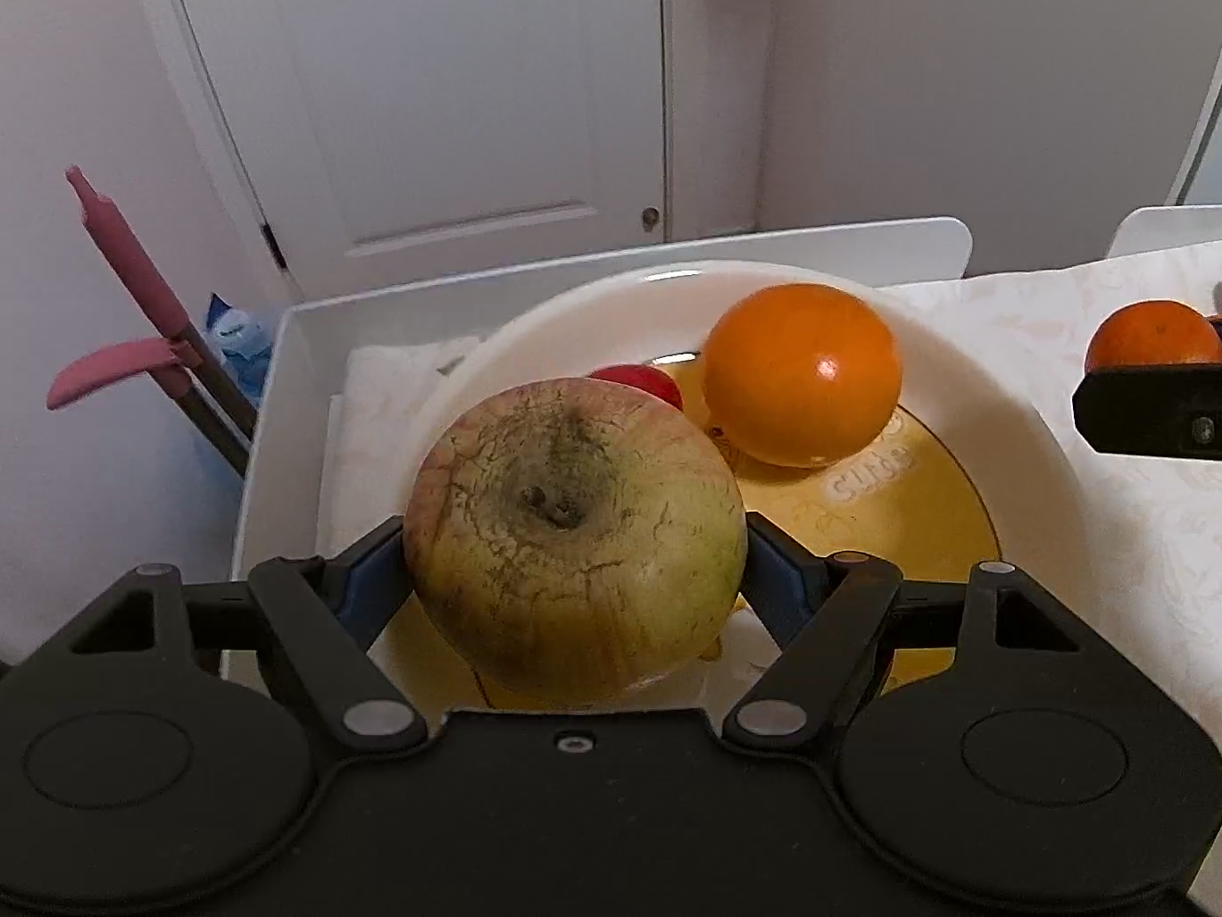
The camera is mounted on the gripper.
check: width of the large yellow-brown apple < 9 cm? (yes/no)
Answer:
Yes
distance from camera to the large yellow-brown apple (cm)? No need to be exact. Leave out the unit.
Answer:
11
